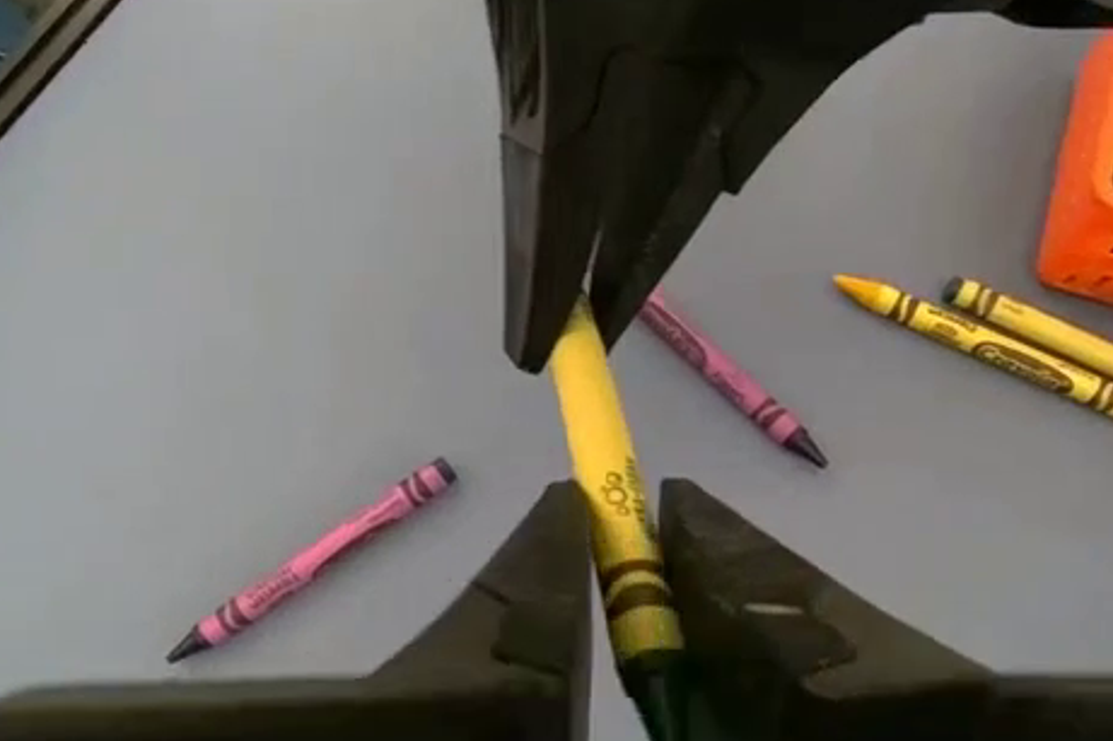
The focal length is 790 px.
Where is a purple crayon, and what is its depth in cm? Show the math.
Pixel: (416, 491)
Edges: (168, 661), (450, 466)
Size in the image = sqrt((450 - 168)^2 + (661 - 466)^2) = 343 px
Physical size ≈ 9.2 cm
Depth = focal length * physical size / size in the image = 790 * 9.2 / 343 = 21.2 cm
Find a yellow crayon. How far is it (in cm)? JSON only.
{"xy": [930, 322], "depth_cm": 23.6}
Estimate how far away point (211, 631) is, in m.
0.211
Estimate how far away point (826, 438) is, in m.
0.231
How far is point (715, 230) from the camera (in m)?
0.256
